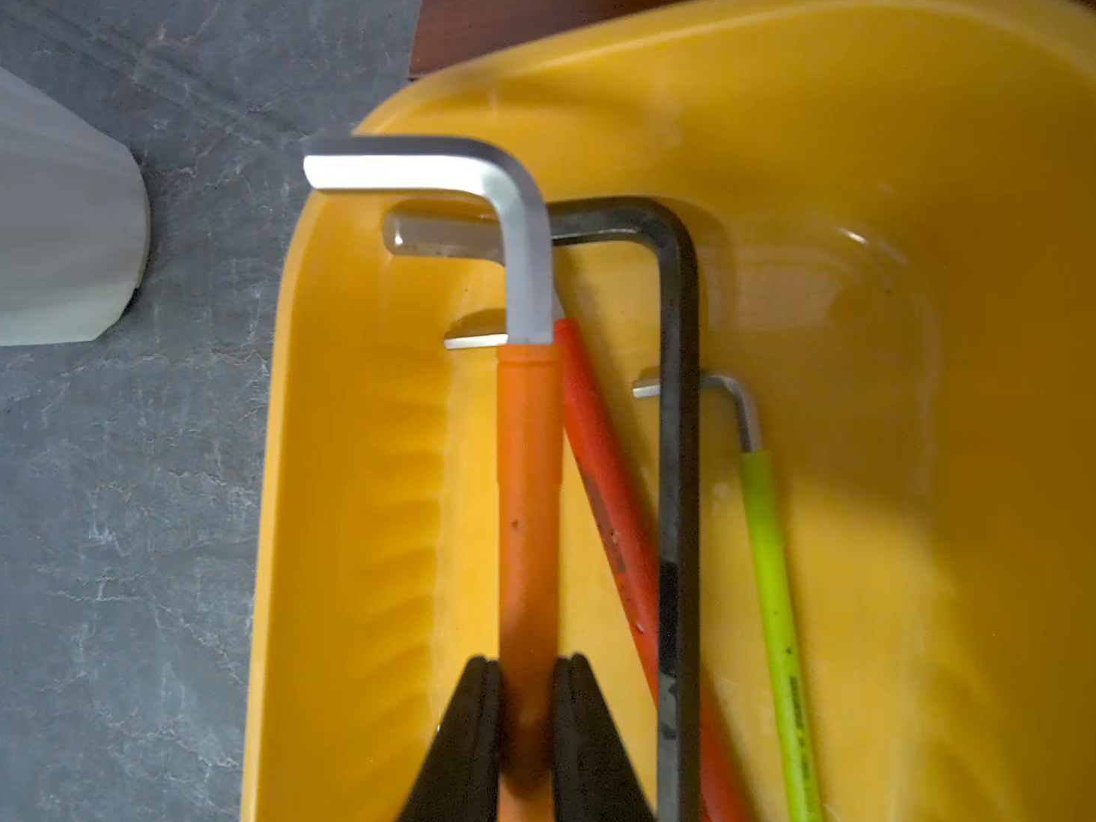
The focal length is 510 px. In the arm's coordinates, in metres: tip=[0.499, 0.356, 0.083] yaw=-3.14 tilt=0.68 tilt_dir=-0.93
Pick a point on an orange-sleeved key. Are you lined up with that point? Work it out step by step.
Orange-sleeved key: at (530, 508)
Spot straight below the gripper: (610, 602)
Offset right in the picture ~ 0.009 m, after correcting for the viewing angle (in raw pixels, the point is left of the landing spot)
Offset up in the picture ~ 0.035 m
Picture right, in the arm's axes = (cos(yaw), sin(yaw)) = (cos(-3.14), sin(-3.14)) = (-1.000, -0.002)
Picture up, in the arm's axes = (-sin(yaw), cos(yaw)) = (0.002, -1.000)
Move = offset right * picture right + offset up * picture up = 0.009 * (-1.000, -0.002) + 0.035 * (0.002, -1.000) = (-0.009, -0.035) m
Goal = tip + move = (0.499, 0.356) + (-0.009, -0.035) = (0.490, 0.321) m
Distance to move = sqrt((-0.009)**2 + (-0.035)**2) = 0.036 m
Lined up (within 0.02 m)? 0.036 >= 0.02, so no
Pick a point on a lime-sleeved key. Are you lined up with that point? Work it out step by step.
Lime-sleeved key: at (774, 588)
Spot straight below the gripper: (610, 602)
Offset right in the picture ~ 0.044 m
Offset up in the picture ~ 0.011 m
Picture right, in the arm's axes = (cos(yaw), sin(yaw)) = (cos(-3.14), sin(-3.14)) = (-1.000, -0.002)
Picture up, in the arm's axes = (-sin(yaw), cos(yaw)) = (0.002, -1.000)
Move = offset right * picture right + offset up * picture up = 0.044 * (-1.000, -0.002) + 0.011 * (0.002, -1.000) = (-0.044, -0.011) m
Goal = tip + move = (0.499, 0.356) + (-0.044, -0.011) = (0.455, 0.345) m
Distance to move = sqrt((-0.044)**2 + (-0.011)**2) = 0.045 m
Lined up (within 0.02 m)? 0.045 >= 0.02, so no
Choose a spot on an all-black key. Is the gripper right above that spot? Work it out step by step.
All-black key: at (678, 470)
Spot straight below the gripper: (610, 602)
Offset right in the picture ~ 0.024 m
Offset up in the picture ~ 0.039 m
Picture right, in the arm's axes = (cos(yaw), sin(yaw)) = (cos(-3.14), sin(-3.14)) = (-1.000, -0.002)
Picture up, in the arm's axes = (-sin(yaw), cos(yaw)) = (0.002, -1.000)
Move = offset right * picture right + offset up * picture up = 0.024 * (-1.000, -0.002) + 0.039 * (0.002, -1.000) = (-0.024, -0.039) m
Goal = tip + move = (0.499, 0.356) + (-0.024, -0.039) = (0.475, 0.317) m
Distance to move = sqrt((-0.024)**2 + (-0.039)**2) = 0.046 m
Lined up (within 0.02 m)? 0.046 >= 0.02, so no
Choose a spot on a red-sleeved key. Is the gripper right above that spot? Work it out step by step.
Red-sleeved key: at (607, 508)
Spot straight below the gripper: (610, 602)
Offset right in the picture ~ 0.004 m
Offset up in the picture ~ 0.028 m
Picture right, in the arm's axes = (cos(yaw), sin(yaw)) = (cos(-3.14), sin(-3.14)) = (-1.000, -0.002)
Picture up, in the arm's axes = (-sin(yaw), cos(yaw)) = (0.002, -1.000)
Move = offset right * picture right + offset up * picture up = 0.004 * (-1.000, -0.002) + 0.028 * (0.002, -1.000) = (-0.004, -0.028) m
Goal = tip + move = (0.499, 0.356) + (-0.004, -0.028) = (0.495, 0.328) m
Distance to move = sqrt((-0.004)**2 + (-0.028)**2) = 0.028 m
Lined up (within 0.02 m)? 0.028 >= 0.02, so no
